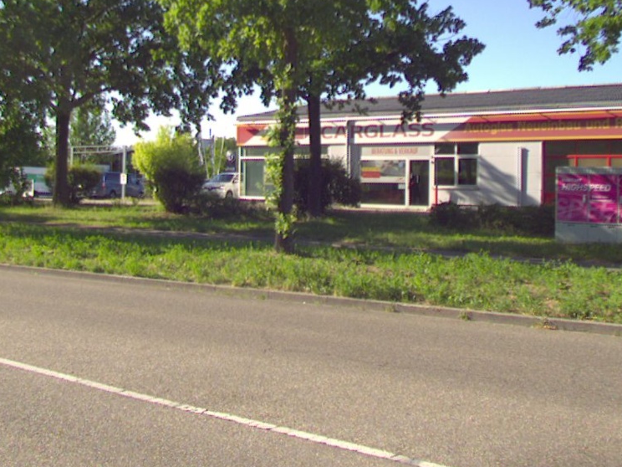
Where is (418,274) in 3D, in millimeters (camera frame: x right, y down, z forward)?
(1579, 566, 12728)

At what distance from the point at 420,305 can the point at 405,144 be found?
2447 cm

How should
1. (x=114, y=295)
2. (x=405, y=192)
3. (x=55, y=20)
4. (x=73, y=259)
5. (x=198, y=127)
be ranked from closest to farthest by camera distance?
1. (x=114, y=295)
2. (x=73, y=259)
3. (x=55, y=20)
4. (x=198, y=127)
5. (x=405, y=192)

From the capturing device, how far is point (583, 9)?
775 inches

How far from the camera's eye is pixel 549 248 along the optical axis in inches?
743

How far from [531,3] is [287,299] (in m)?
11.9

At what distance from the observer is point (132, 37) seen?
31.9 meters

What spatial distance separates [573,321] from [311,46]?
898cm

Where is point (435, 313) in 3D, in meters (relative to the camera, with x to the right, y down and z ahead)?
(1.59, 0.99, 11.17)

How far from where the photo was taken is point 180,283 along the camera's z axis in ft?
44.4

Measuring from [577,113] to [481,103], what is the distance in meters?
5.08

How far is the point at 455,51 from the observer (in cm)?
2229

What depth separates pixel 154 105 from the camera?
28619mm

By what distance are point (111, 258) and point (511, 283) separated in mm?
7070

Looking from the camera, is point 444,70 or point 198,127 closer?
point 444,70

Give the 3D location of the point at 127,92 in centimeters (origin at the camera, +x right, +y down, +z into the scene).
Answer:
(-614, -458, 2729)

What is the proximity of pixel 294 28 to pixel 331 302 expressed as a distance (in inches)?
179

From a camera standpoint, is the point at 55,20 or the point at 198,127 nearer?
the point at 55,20

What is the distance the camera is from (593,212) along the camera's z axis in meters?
18.8

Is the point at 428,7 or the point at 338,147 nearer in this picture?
the point at 428,7

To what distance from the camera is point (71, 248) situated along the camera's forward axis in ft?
53.8

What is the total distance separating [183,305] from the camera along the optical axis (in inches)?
445

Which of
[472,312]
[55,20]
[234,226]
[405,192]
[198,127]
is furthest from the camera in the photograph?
[405,192]
